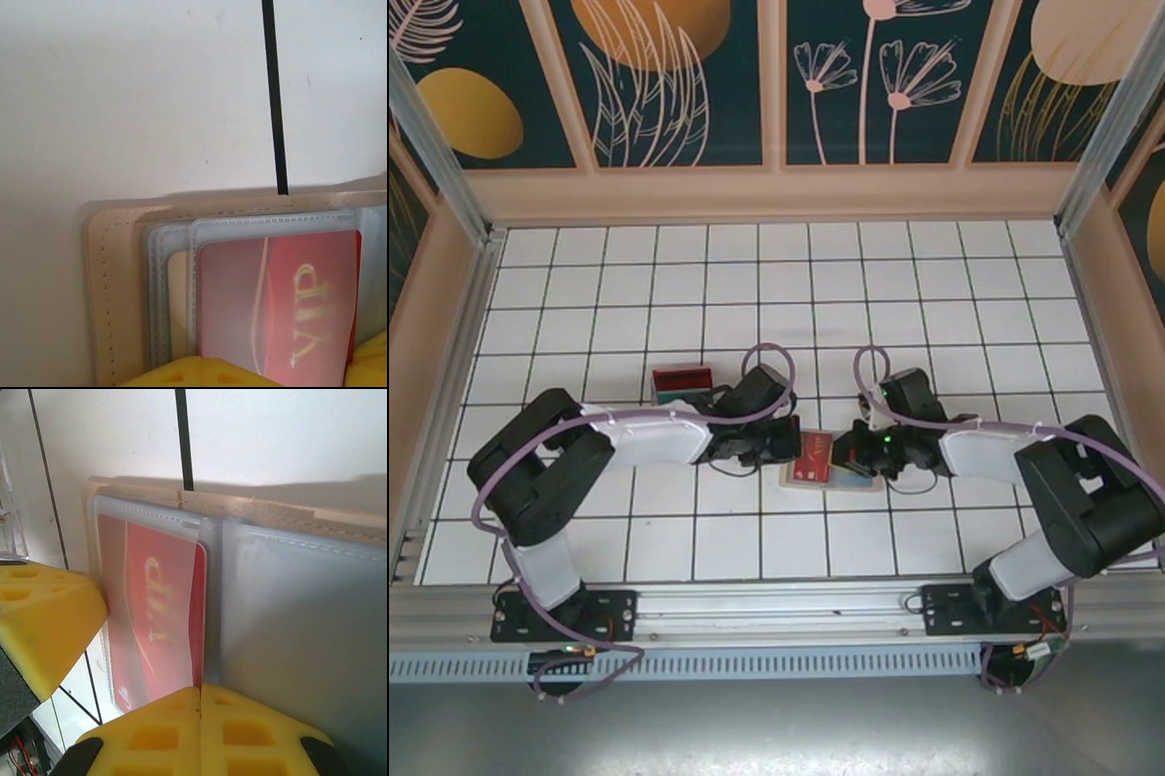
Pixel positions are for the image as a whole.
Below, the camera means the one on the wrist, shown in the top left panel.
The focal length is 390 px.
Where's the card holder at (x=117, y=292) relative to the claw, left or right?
left
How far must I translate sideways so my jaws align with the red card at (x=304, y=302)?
right: 2.9cm
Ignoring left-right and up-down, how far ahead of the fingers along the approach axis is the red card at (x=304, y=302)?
~1.9cm
